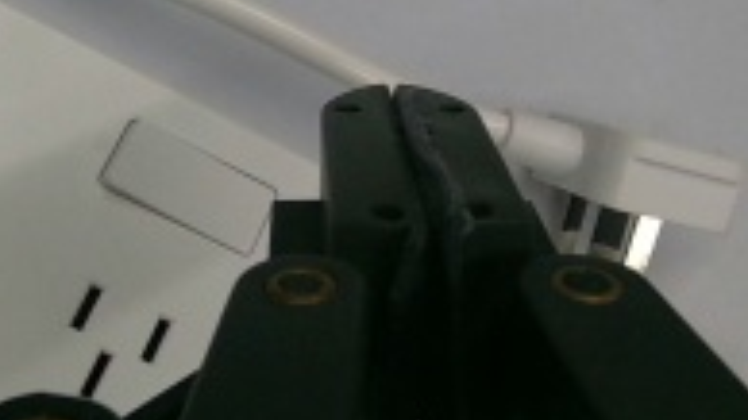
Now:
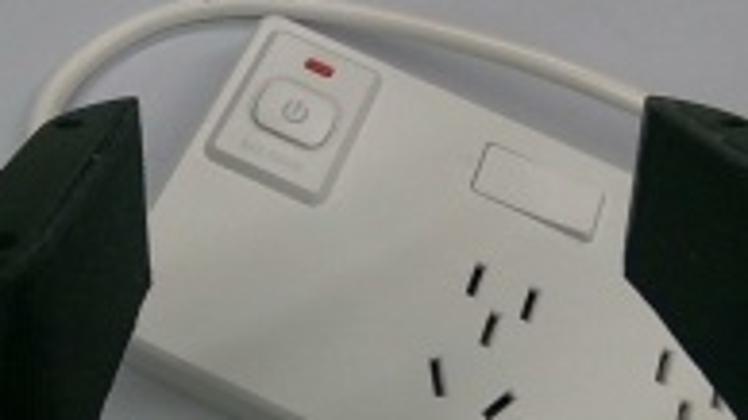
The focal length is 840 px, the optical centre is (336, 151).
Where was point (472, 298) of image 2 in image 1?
[77, 333]
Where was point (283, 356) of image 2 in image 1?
out of view
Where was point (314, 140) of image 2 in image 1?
out of view
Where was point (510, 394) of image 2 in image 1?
out of view
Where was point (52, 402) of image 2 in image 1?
on the gripper
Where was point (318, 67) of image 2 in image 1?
out of view
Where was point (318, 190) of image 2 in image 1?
out of view
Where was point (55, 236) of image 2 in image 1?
on the gripper
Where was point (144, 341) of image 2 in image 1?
out of view
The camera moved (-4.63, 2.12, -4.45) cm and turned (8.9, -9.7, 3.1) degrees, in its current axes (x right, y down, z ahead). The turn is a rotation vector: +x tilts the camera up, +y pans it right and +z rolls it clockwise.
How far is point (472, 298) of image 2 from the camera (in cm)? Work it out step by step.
Same point in image 1: (77, 333)
Lens distortion: small
Without the rotation = (77, 333) rotated by (-8.9, 9.7, -3.1) degrees = (232, 477)
Parallax in x = 232 - 472 = -240 px
Pixels from centre = 232 - 336 = -104 px
Depth = (focal length * move right - pixels from centre * move ahead) / parallax = (840 * (-4.63) - (-104) * (-4.45)) / (-240) = (-3889.2 - 462.8) / (-240) = -4352 / (-240) = 18.1 cm
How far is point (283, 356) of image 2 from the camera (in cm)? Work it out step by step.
Same point in image 1: out of view, so can't triangulate
Depth by eye ≈ 17.0 cm
